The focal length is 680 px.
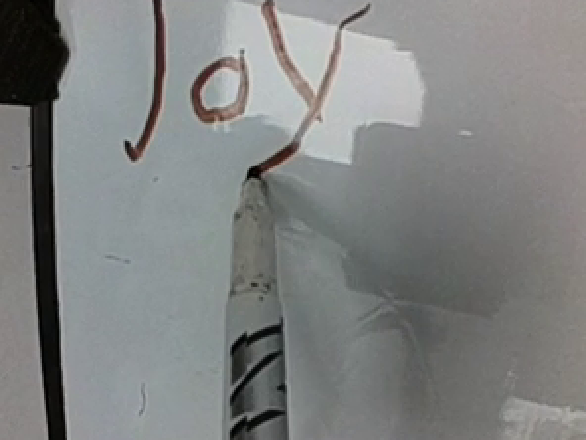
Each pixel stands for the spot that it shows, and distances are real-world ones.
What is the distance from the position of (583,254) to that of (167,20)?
0.313 feet

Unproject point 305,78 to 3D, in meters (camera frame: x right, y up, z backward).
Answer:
(0.003, 0.027, -0.130)

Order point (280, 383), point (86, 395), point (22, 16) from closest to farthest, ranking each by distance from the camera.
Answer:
point (280, 383)
point (22, 16)
point (86, 395)

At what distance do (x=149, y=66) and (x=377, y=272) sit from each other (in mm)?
63

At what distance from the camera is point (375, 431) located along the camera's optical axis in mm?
152

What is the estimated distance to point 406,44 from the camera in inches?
4.86

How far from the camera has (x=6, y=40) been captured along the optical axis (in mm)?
132

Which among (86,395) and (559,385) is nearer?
(559,385)

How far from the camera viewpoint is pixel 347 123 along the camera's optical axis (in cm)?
13.1

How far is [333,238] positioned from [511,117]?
4.3 centimetres

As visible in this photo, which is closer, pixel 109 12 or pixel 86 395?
pixel 109 12

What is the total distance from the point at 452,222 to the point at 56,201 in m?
0.088

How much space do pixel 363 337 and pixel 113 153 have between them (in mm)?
67

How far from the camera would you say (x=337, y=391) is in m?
0.151

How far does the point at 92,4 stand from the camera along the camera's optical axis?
5.28 inches

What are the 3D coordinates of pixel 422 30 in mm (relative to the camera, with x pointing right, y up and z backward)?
(24, 35, -122)

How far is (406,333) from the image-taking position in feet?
0.467

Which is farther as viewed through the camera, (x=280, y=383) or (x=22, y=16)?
(x=22, y=16)

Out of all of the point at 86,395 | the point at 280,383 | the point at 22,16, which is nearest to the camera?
the point at 280,383

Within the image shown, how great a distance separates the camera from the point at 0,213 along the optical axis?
0.314 metres

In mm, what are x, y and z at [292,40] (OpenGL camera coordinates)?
(0, 34, -128)

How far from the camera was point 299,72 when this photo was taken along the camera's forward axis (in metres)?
0.130
